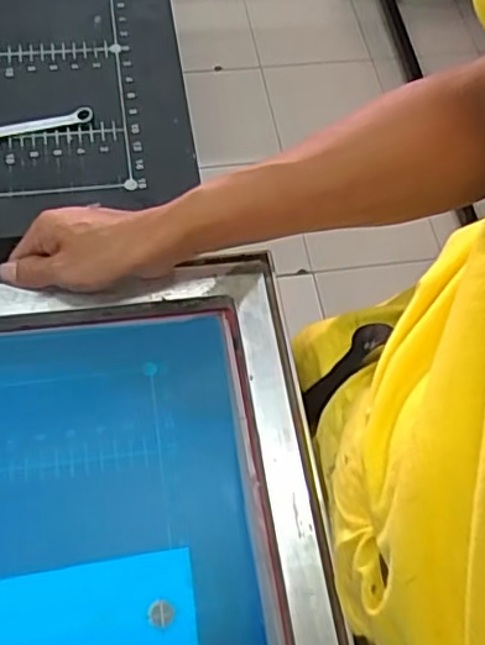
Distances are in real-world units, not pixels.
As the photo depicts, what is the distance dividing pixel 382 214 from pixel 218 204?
0.368 feet

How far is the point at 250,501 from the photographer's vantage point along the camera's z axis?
48.1 centimetres

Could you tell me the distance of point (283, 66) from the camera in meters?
1.899

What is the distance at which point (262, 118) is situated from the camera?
1904 mm

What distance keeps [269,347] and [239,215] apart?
0.101 meters

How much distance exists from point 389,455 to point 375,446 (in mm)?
12

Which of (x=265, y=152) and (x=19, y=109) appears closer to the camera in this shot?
(x=19, y=109)

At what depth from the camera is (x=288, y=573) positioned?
1.460ft

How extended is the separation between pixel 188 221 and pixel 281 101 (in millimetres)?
1562

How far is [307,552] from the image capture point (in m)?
0.449

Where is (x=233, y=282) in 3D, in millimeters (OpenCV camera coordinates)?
(-8, -32, 521)

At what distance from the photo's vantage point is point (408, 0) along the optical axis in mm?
2034

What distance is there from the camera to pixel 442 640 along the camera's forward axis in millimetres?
288

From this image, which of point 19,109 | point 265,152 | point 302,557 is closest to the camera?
point 302,557

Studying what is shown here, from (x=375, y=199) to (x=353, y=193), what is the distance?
0.054 ft

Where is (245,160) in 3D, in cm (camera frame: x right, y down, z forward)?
(0.6, -43.5, 180.1)

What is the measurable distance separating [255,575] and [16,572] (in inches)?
5.91

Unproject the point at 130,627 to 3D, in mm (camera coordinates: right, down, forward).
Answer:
(-69, 183, 443)

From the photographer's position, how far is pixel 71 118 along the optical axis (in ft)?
1.955

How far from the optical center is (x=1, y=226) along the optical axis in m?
0.545

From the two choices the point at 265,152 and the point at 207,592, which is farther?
the point at 265,152

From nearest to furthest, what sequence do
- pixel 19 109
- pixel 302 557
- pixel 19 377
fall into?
pixel 302 557 → pixel 19 377 → pixel 19 109

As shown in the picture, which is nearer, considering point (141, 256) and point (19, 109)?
point (141, 256)
